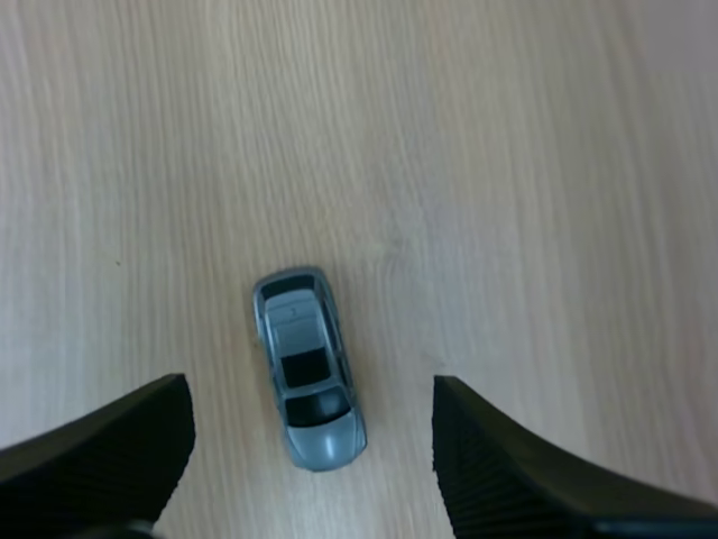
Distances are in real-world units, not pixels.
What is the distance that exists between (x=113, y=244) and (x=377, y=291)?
0.094 m

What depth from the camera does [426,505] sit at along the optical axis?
0.158 meters

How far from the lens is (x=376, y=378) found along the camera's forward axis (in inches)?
6.25

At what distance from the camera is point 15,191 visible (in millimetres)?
147

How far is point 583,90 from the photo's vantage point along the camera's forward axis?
176mm

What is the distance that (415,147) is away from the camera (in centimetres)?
16.6

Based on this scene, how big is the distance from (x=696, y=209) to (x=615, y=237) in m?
0.039

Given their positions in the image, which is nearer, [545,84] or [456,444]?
[456,444]

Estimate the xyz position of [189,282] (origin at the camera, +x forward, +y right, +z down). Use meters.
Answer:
(0.153, -0.061, 0.003)

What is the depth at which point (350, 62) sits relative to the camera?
16.5 centimetres

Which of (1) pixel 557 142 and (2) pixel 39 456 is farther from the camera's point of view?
(1) pixel 557 142

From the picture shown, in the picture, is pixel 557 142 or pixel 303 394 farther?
pixel 557 142

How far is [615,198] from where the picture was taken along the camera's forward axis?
0.574ft

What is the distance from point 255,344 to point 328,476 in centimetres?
5.4

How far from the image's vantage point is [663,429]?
171 millimetres

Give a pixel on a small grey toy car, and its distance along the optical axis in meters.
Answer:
[305,368], 0.134 meters

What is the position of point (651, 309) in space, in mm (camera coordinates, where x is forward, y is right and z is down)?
(174, 117, 14)
